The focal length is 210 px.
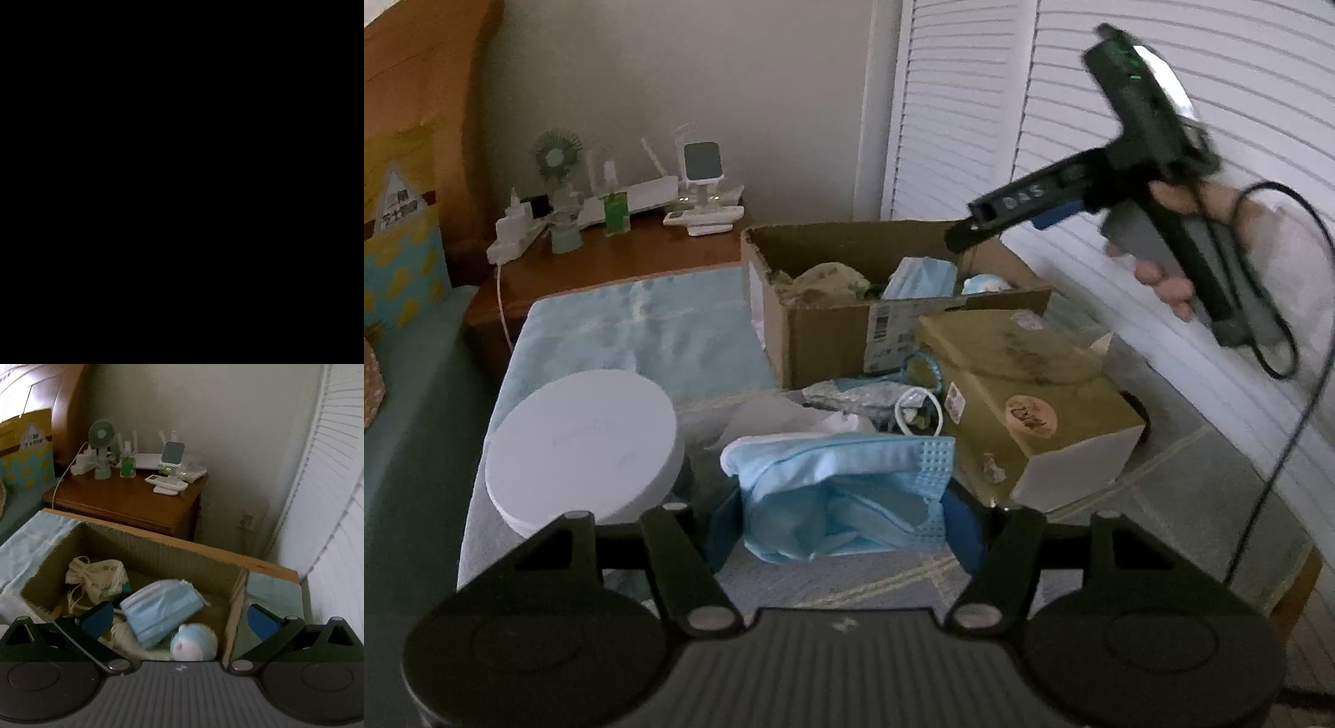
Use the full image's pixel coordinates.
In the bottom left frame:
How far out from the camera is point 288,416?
0.553 meters

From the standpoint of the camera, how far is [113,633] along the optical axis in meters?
0.199

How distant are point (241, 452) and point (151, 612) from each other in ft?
2.269

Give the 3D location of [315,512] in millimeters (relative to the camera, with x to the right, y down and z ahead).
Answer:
(329, -87, 436)

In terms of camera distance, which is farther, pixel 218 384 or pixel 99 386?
pixel 99 386

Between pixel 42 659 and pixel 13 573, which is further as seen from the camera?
pixel 13 573

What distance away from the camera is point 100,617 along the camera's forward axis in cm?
10.9

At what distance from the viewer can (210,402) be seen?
2.019 feet

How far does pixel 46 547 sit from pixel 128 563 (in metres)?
0.179

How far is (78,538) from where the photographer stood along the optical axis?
260mm

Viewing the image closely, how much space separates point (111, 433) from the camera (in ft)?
1.899

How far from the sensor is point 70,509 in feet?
1.806

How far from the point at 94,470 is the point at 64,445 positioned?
167 mm

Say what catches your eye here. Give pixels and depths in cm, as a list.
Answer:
- blue face mask [160,609]: 21.2 cm
- cloth drawstring pouch [96,576]: 23.8 cm
- wooden nightstand [133,503]: 54.9 cm

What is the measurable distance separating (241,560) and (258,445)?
21.19 inches

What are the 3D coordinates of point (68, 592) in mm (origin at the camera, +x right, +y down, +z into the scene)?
(-152, 61, 243)

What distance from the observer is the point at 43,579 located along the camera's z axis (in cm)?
20.3

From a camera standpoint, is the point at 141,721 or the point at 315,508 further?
the point at 315,508
